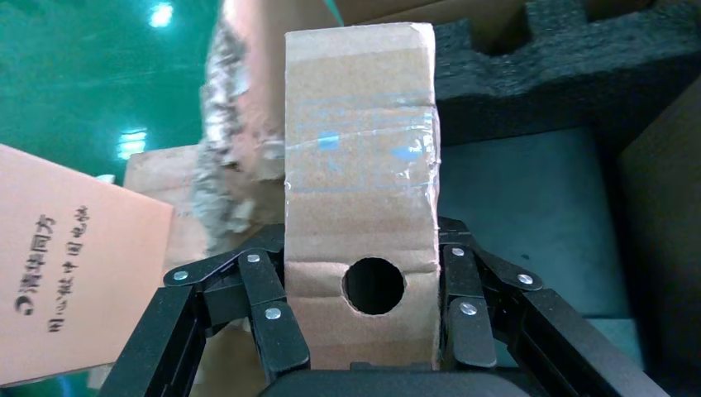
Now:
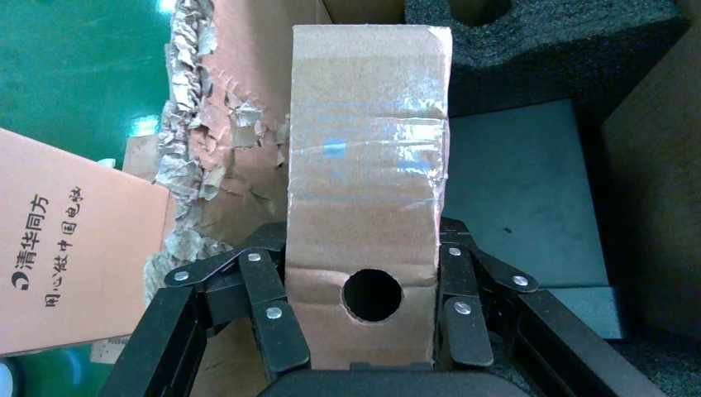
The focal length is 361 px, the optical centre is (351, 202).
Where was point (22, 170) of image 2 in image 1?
[29, 190]
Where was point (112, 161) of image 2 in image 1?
[111, 177]
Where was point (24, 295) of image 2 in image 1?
[28, 320]
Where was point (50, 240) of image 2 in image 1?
[55, 261]
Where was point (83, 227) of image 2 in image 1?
[88, 248]
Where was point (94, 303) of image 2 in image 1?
[98, 326]
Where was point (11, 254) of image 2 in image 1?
[15, 277]
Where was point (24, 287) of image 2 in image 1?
[28, 312]
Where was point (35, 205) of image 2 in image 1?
[41, 226]
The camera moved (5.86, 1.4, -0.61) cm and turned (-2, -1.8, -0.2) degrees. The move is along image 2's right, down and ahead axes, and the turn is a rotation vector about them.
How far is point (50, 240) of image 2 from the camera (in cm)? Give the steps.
In image 1: (55, 261)
Lens distortion: small
Without the rotation = (55, 261) rotated by (2, 1.8, 0.2) degrees = (75, 246)
Disparity in x = 75 - 50 = 25 px
Pixels from centre = 75 - 351 = -276 px
Depth = (focal length * move right - pixels from centre * move ahead) / disparity = (361 * 5.86 - (-276) * (-0.61)) / 25 = (2115.46 - 168.36) / 25 = 1947.1 / 25 = 77.9 cm
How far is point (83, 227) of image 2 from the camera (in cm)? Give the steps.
In image 1: (88, 248)
Lens distortion: small
Without the rotation = (88, 248) rotated by (2, 1.8, 0.2) degrees = (106, 234)
Disparity in x = 106 - 83 = 23 px
Pixels from centre = 106 - 351 = -245 px
Depth = (focal length * move right - pixels from centre * move ahead) / disparity = (361 * 5.86 - (-245) * (-0.61)) / 23 = (2115.46 - 149.45) / 23 = 1966.01 / 23 = 85.5 cm
